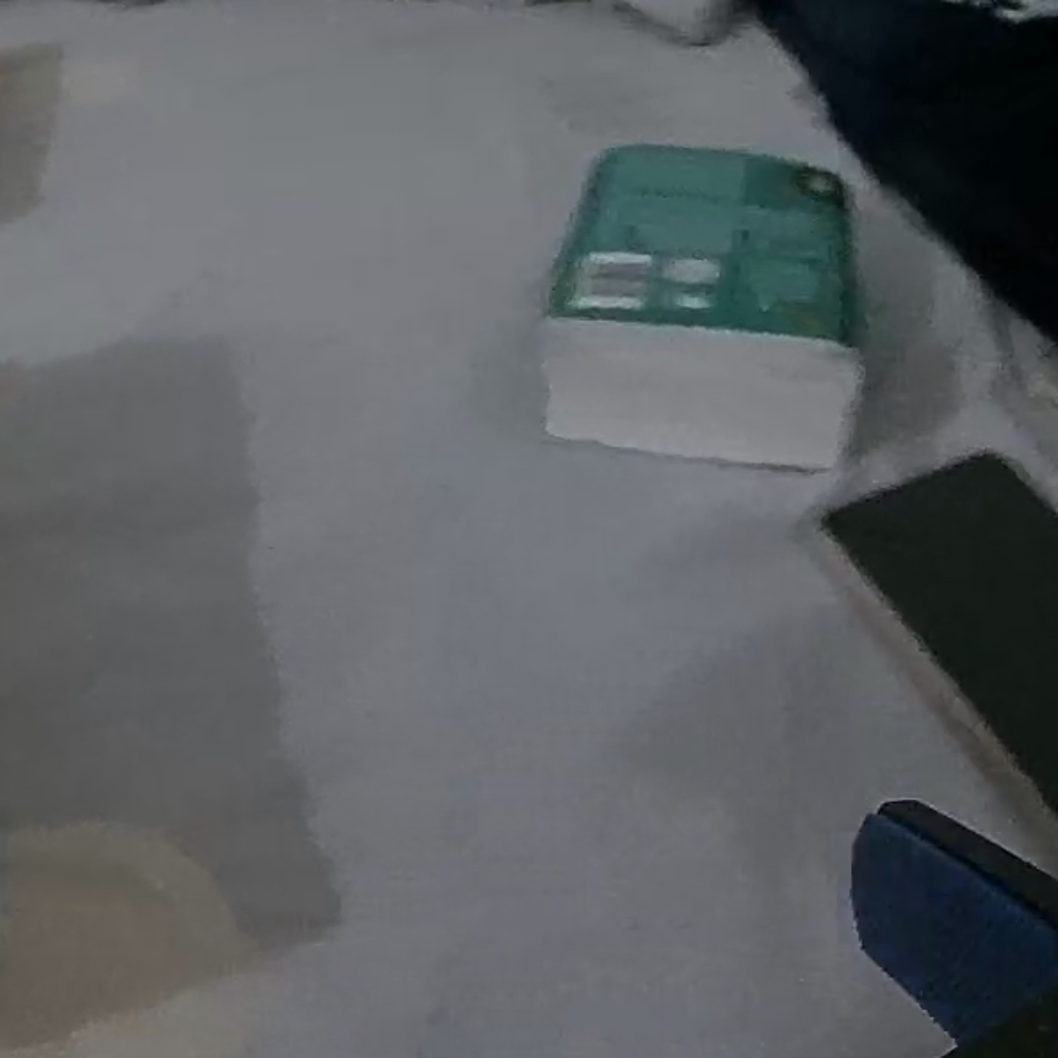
Operator: Which way does the black flat phone have to go in the picture to reach the green-topped white tissue pack? Up or down?
Robot: Up
Operator: Find the black flat phone in the image. Is the green-topped white tissue pack to the right or left of it?
Robot: Left
Operator: Suppose the fingers open to 20 cm. Is the green-topped white tissue pack too wide to slip between them?
Robot: No
